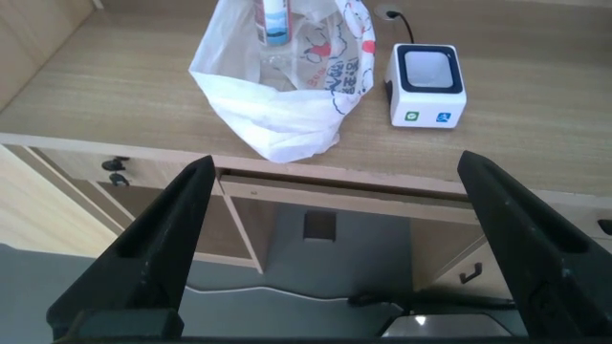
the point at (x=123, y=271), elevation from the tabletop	27.3 cm.
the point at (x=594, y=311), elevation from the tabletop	27.9 cm.
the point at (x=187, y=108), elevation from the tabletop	0.0 cm.
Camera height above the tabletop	35.1 cm.
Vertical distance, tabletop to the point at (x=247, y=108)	6.7 cm.
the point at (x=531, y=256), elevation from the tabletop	26.7 cm.
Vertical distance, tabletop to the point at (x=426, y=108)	4.1 cm.
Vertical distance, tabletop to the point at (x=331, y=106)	6.5 cm.
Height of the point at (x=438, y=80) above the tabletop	6.1 cm.
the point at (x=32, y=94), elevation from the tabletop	0.0 cm.
